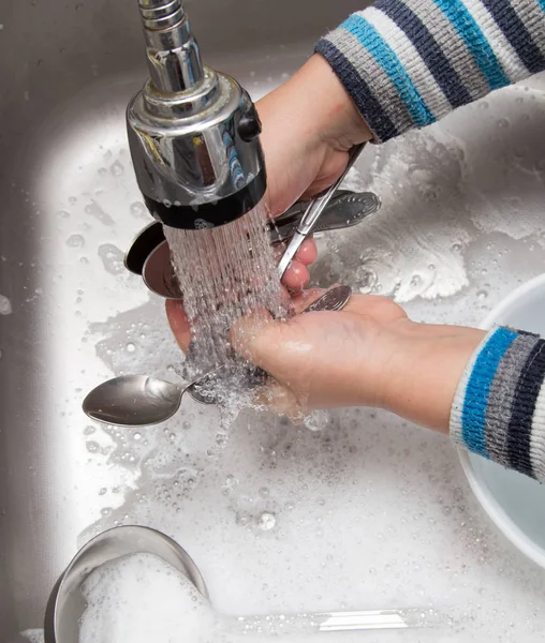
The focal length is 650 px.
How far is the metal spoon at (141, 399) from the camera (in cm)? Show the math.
Edges: (82, 403), (215, 398)
Actual span across the line of sight ≈ 10.8 cm
Span in the image = √((215 - 82)² + (403 - 398)²) = 133 px
Distance = focal length × actual span / span in the image = 650 × 10.8 / 133 = 52.8 cm
